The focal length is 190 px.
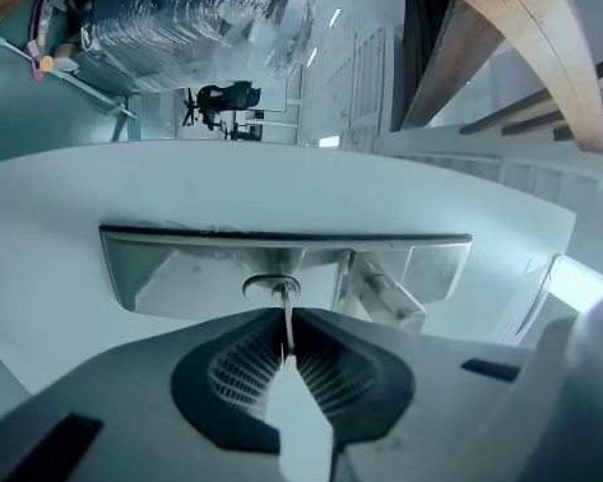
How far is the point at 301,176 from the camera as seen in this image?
9.4cm

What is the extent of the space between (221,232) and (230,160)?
39 millimetres

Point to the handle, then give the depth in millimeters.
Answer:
[392, 296], 131 millimeters

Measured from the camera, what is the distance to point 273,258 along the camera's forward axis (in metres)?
0.114

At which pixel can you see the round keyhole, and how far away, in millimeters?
(272, 287), 134 millimeters

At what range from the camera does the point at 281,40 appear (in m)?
0.440

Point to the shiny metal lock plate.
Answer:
(168,265)

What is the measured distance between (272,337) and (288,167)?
8.7 cm

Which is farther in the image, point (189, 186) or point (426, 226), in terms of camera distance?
point (426, 226)

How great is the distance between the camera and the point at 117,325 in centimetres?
11.8

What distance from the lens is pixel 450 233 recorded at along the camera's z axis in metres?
0.134

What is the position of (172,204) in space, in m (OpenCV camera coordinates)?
(-0.067, -0.017, 0.087)

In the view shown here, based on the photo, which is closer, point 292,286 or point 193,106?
point 292,286

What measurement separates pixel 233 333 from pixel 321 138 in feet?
14.002

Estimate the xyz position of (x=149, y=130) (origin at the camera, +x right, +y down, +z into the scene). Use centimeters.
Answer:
(-128.1, -89.8, 116.7)

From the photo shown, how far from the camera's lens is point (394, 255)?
13.1 cm

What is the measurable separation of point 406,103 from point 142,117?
2.506m

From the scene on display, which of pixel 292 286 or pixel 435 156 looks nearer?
pixel 292 286

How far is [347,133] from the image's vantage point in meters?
2.934

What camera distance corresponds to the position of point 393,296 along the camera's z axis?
0.130 meters

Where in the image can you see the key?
(290,329)
